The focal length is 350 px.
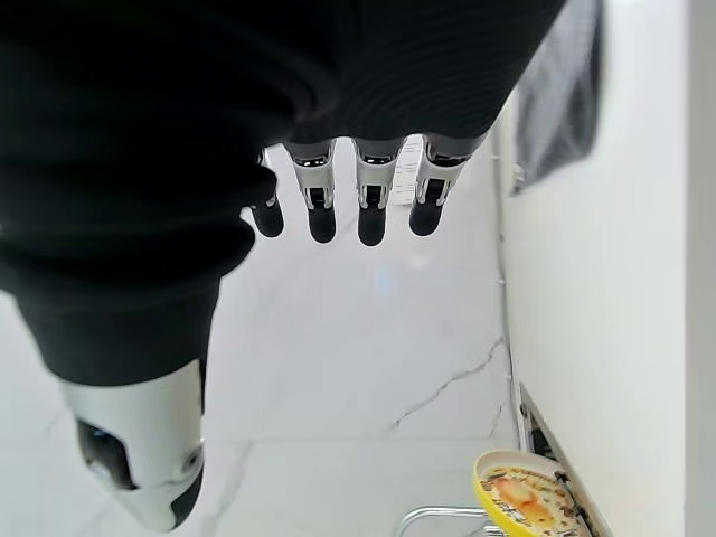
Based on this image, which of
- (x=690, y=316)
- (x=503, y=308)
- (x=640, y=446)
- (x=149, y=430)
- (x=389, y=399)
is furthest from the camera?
(x=389, y=399)

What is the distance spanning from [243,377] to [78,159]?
38.05 inches

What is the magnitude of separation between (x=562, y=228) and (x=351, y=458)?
2.502 ft

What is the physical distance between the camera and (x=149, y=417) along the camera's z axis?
0.070 metres

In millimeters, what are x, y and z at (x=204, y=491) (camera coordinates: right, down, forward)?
(-402, 603, 1045)

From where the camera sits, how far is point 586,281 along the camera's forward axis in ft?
1.036

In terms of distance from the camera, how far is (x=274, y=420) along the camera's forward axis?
0.945 meters

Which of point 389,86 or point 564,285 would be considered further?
point 564,285

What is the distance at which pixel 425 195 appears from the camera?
16.1cm

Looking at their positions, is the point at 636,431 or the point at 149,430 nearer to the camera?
the point at 149,430

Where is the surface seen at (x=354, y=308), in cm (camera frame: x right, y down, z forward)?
(3.3, 5.0, 84.2)

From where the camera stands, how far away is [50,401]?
102.5 centimetres

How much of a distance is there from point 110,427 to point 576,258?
0.385m

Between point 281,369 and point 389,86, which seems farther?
point 281,369

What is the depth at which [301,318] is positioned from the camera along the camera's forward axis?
34.69 inches

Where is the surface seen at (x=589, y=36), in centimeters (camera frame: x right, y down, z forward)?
(19.6, -19.8, 27.5)

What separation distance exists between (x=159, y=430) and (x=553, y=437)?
1.634ft

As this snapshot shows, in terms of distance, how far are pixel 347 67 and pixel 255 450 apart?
106.1 centimetres

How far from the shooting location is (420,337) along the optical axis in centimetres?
81.3

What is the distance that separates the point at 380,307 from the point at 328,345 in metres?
0.167

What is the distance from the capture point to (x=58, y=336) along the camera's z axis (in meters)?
0.056

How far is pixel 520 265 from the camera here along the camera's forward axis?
0.562 meters

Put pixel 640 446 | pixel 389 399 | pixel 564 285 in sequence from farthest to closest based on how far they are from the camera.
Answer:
pixel 389 399 → pixel 564 285 → pixel 640 446
